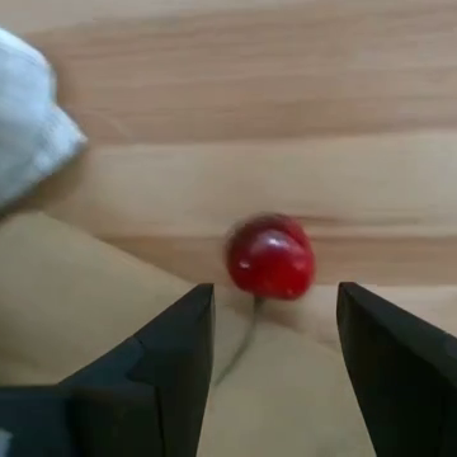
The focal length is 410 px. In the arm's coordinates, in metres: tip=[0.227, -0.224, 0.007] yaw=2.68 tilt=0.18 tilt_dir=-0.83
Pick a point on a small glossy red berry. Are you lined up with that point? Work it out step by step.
Small glossy red berry: pixel (271, 258)
Where the gripper would land: (283, 295)
Gap right in the picture: about -0.003 m
Gap up in the picture: about 0.011 m
Picture right, in the arm's axes = (cos(yaw), sin(yaw)) = (cos(2.68), sin(2.68)) = (-0.895, 0.445)
Picture up, in the arm's axes = (-sin(yaw), cos(yaw)) = (-0.445, -0.895)
Move = gap right * picture right + gap up * picture up = -0.003 * (-0.895, 0.445) + 0.011 * (-0.445, -0.895) = (-0.002, -0.011) m
Goal = tip + move = (0.227, -0.224) + (-0.002, -0.011) = (0.225, -0.235) m
Length of the move = sqrt((-0.002)^2 + (-0.011)^2) = 0.011 m
Lined up (within 0.02 m)? 0.011 < 0.02, so yes
